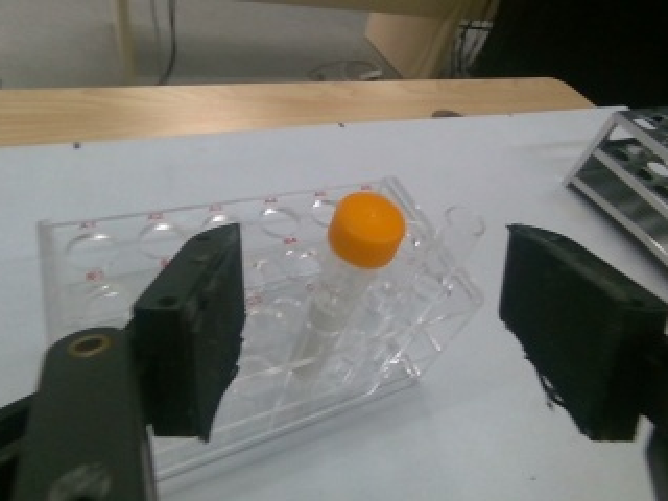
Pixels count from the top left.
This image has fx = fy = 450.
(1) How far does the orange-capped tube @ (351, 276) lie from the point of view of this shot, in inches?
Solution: 5.3 inches.
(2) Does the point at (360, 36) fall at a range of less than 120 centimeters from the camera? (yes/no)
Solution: No.
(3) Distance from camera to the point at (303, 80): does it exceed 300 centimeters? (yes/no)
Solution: No.
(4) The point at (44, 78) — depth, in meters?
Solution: 1.462 meters.
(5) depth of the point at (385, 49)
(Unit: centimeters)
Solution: 214.7 centimeters.
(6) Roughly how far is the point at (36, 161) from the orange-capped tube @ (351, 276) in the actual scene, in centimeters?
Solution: 24.5 centimeters.
